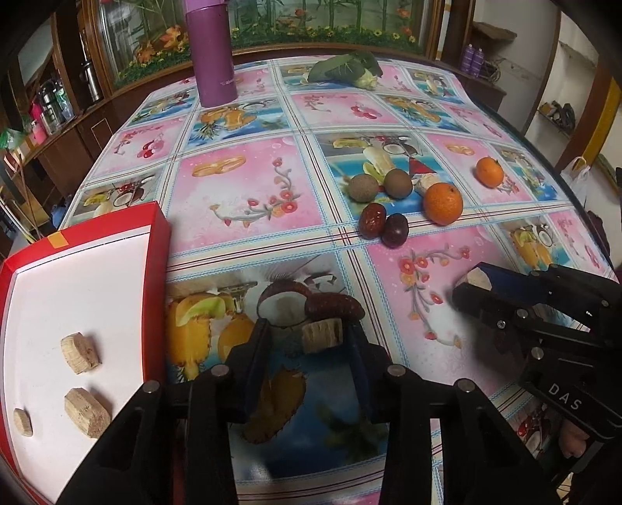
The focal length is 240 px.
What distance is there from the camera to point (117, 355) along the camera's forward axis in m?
0.108

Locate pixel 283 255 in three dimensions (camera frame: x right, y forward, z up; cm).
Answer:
(-1.6, 15.6, 0.5)

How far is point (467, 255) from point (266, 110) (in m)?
0.299

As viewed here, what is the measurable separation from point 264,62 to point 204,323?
52.8cm

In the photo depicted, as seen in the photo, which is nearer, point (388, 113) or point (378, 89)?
point (388, 113)

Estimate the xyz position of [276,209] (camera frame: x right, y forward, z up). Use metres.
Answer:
(-0.024, 0.177, 0.041)

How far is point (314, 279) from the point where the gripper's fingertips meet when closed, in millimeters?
30

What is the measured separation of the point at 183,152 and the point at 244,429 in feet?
0.896

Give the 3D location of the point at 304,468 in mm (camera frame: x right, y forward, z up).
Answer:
(-2, 89, -104)

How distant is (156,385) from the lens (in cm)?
6.4

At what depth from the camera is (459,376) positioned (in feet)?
0.365

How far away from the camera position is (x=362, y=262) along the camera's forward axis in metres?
0.153

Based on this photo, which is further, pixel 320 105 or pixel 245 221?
pixel 320 105

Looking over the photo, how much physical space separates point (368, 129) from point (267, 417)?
0.959 feet

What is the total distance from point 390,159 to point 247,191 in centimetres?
14.4

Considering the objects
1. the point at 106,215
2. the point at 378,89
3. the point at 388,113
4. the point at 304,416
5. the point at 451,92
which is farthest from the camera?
the point at 451,92

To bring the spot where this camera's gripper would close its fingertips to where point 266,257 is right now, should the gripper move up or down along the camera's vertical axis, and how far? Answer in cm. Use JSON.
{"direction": "up", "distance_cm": 3.8}

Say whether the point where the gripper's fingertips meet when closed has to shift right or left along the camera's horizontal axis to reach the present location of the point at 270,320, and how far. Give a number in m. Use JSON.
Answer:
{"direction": "left", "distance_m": 0.021}

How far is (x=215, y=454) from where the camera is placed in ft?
0.140

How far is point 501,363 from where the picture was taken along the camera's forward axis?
11.2cm

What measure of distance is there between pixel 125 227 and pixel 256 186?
0.116 metres

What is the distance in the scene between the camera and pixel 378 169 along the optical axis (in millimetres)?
206

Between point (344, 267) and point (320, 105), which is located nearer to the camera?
point (344, 267)

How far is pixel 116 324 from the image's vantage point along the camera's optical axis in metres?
0.118

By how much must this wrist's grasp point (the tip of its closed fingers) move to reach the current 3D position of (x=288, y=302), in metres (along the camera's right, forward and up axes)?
(-0.011, 0.008, 0.012)

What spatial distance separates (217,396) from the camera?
0.065 meters

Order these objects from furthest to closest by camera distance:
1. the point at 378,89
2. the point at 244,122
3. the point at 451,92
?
the point at 451,92, the point at 378,89, the point at 244,122
